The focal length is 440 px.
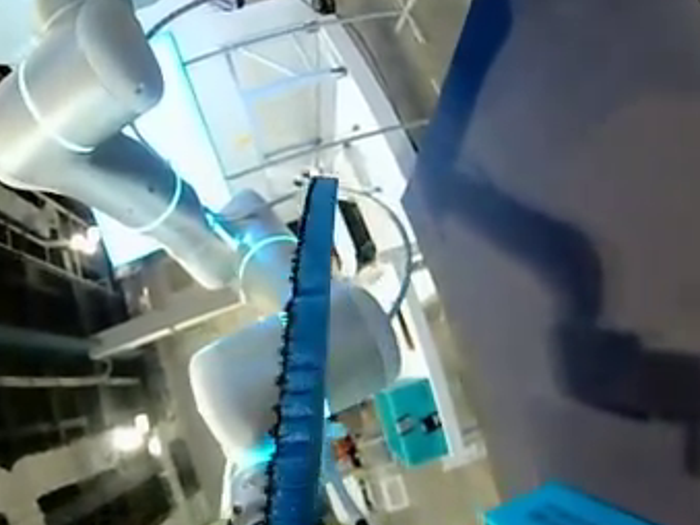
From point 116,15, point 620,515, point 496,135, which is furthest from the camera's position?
point 496,135

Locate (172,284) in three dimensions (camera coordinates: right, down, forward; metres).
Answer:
(-2.658, 0.269, 6.207)

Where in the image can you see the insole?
[292,449]

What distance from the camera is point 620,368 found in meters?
0.41

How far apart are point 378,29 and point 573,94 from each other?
248.5cm

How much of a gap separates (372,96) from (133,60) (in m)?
2.69

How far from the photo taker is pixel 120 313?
20.275 ft

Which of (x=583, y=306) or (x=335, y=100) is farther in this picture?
(x=335, y=100)

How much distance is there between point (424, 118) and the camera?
2.44m

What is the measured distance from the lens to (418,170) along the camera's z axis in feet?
2.89

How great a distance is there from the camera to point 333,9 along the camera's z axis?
3034mm

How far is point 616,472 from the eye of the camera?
16.92 inches

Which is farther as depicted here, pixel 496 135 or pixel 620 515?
pixel 496 135

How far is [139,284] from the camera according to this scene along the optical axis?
6179 millimetres

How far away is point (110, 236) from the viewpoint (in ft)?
5.79

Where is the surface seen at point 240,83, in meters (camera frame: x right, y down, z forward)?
(-0.778, -1.422, 3.135)

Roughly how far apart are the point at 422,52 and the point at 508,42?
1.90m

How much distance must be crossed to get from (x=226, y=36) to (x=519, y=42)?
3146mm
